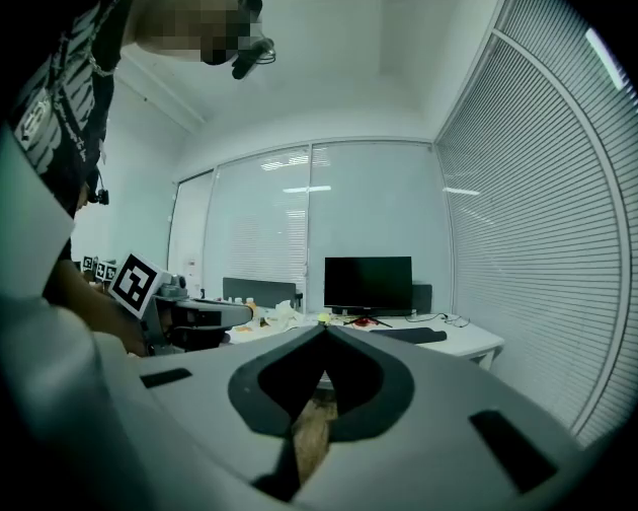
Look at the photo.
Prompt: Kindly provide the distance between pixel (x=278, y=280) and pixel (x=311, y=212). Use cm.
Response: Looks like 67.5 centimeters.

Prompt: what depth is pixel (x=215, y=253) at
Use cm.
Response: That's 152.4 centimeters.

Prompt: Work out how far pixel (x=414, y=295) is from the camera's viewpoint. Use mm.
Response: The camera is 1068 millimeters from pixel (x=414, y=295).

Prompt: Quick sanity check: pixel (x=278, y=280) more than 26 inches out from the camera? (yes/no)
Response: Yes.

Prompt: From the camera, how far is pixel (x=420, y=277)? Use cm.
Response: Roughly 111.4 centimeters.

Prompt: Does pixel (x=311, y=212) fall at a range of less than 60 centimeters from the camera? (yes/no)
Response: No.

